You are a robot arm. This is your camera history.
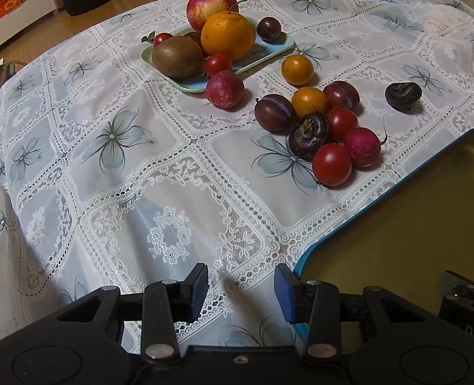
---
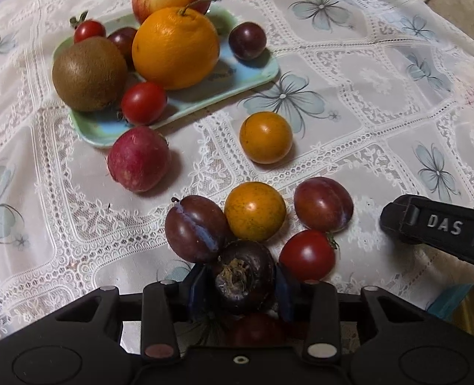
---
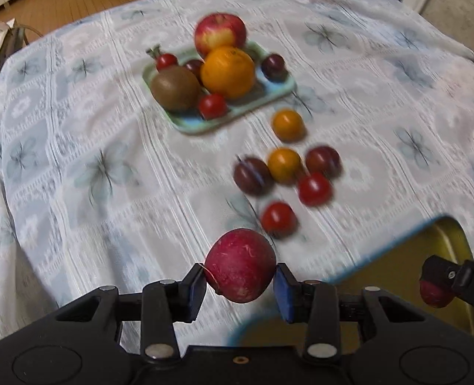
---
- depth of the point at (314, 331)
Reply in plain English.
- It's about 2.6 in away.
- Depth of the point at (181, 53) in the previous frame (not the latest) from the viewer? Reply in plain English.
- Depth: 6.6 in.
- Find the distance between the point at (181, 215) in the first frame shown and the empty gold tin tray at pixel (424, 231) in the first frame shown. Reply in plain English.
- Best guess: 7.7 in.
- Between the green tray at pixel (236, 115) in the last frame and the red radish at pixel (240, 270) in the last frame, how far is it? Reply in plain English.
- My estimate is 9.7 in.
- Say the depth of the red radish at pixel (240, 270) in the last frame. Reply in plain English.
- I'd say 5.0 in.
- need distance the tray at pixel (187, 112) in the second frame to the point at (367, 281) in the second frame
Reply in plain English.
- Best guess: 7.0 in.
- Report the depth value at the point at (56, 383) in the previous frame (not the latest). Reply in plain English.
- Looks like 1.5 in.
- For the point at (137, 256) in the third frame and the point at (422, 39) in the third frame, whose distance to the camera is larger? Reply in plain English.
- Farther: the point at (422, 39) in the third frame
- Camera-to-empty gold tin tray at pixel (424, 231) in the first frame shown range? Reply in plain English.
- It's about 7.3 in away.
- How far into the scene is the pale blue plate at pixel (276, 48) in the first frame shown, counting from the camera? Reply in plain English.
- Depth: 13.5 in.
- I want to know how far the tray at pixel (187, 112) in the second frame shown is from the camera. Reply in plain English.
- About 7.6 in.
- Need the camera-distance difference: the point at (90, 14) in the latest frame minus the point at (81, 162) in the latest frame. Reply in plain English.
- 32.9 in behind.
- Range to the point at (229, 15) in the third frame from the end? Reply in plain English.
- It's roughly 10.8 in from the lens.
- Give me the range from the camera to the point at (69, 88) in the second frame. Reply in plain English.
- I'd say 6.1 in.
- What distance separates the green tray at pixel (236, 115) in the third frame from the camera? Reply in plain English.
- Its depth is about 13.1 in.
